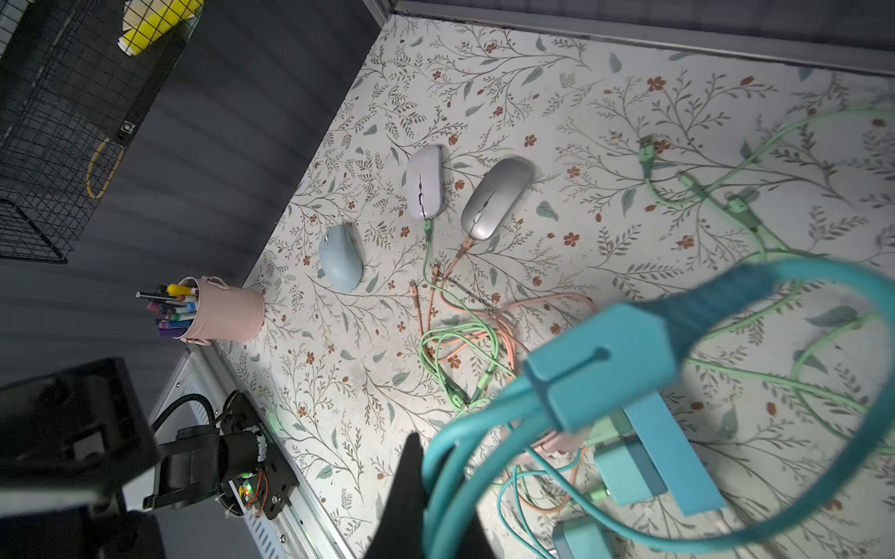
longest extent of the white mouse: 10.5 centimeters
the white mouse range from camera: 46.6 centimeters
